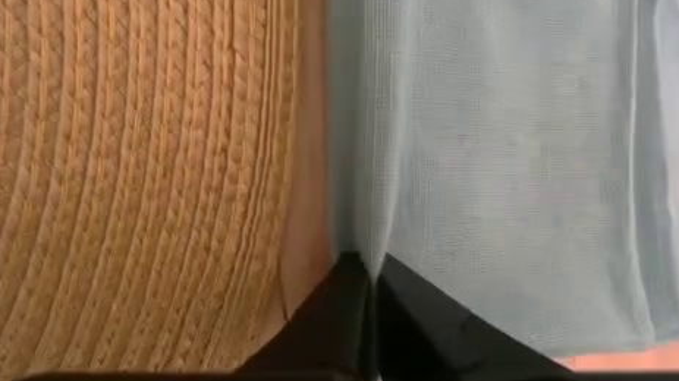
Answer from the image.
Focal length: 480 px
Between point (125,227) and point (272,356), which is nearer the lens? point (272,356)
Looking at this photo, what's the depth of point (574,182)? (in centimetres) approx. 14.9 cm
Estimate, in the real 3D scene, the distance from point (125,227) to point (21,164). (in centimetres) approx. 2.0 cm
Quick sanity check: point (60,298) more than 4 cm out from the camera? yes
